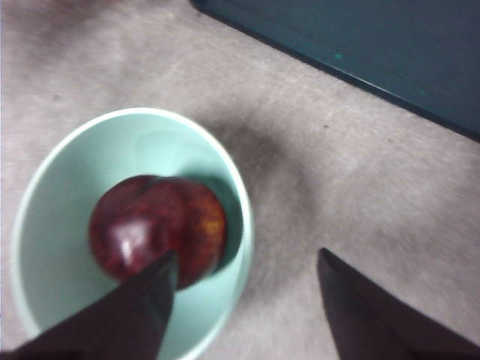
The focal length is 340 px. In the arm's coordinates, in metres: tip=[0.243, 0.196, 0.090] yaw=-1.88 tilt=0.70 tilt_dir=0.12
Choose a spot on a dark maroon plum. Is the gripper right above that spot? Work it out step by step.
Dark maroon plum: pixel (154, 228)
Going straight down, the gripper lands at: (286, 262)
Gap right in the image: about -0.043 m
Gap up in the image: about 0.014 m
Image right, in the arm's axes = (cos(yaw), sin(yaw)) = (cos(-1.88), sin(-1.88)) = (-0.304, -0.953)
Image up, in the arm's axes = (-sin(yaw), cos(yaw)) = (0.953, -0.304)
Move = gap right * image right + gap up * image up = -0.043 * (-0.304, -0.953) + 0.014 * (0.953, -0.304) = (0.026, 0.037) m
Target = tip + move = (0.243, 0.196) + (0.026, 0.037) = (0.269, 0.233) m
Length of the move = sqrt(0.026^2 + 0.037^2) = 0.045 m
Lined up (within 0.02 m)? 0.045 >= 0.02, so no
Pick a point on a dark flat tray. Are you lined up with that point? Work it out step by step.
Dark flat tray: pixel (374, 52)
Going straight down, the gripper lands at: (286, 262)
Gap right in the image: about 0.053 m
Gap up in the image: about 0.114 m
Image right, in the arm's axes = (cos(yaw), sin(yaw)) = (cos(-1.88), sin(-1.88)) = (-0.304, -0.953)
Image up, in the arm's axes = (-sin(yaw), cos(yaw)) = (0.953, -0.304)
Move = gap right * image right + gap up * image up = 0.053 * (-0.304, -0.953) + 0.114 * (0.953, -0.304) = (0.093, -0.085) m
Target = tip + move = (0.243, 0.196) + (0.093, -0.085) = (0.336, 0.111) m
Length of the move = sqrt(0.093^2 + (-0.085)^2) = 0.126 m
Lined up (within 0.02 m)? 0.126 >= 0.02, so no
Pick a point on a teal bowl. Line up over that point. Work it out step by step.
Teal bowl: pixel (52, 225)
Going straight down, the gripper lands at: (286, 262)
Gap right in the image: about -0.110 m
Gap up in the image: about 0.018 m
Image right, in the arm's axes = (cos(yaw), sin(yaw)) = (cos(-1.88), sin(-1.88)) = (-0.304, -0.953)
Image up, in the arm's axes = (-sin(yaw), cos(yaw)) = (0.953, -0.304)
Move = gap right * image right + gap up * image up = -0.110 * (-0.304, -0.953) + 0.018 * (0.953, -0.304) = (0.051, 0.099) m
Target = tip + move = (0.243, 0.196) + (0.051, 0.099) = (0.294, 0.295) m
Length of the move = sqrt(0.051^2 + 0.099^2) = 0.111 m
Lined up before moving (within 0.02 m)? 0.111 >= 0.02, so no
